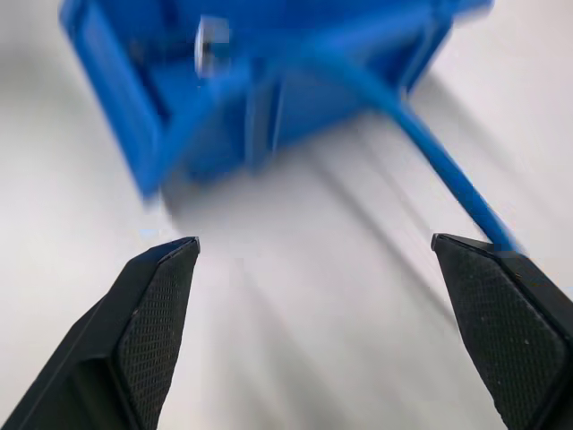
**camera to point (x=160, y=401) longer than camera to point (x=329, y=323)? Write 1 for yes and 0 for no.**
0

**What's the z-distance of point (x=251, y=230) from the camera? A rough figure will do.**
189 mm.

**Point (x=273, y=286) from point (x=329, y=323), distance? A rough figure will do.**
33 mm.

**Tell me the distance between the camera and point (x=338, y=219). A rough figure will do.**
198 mm.

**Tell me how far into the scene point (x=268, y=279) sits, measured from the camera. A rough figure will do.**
179 mm.

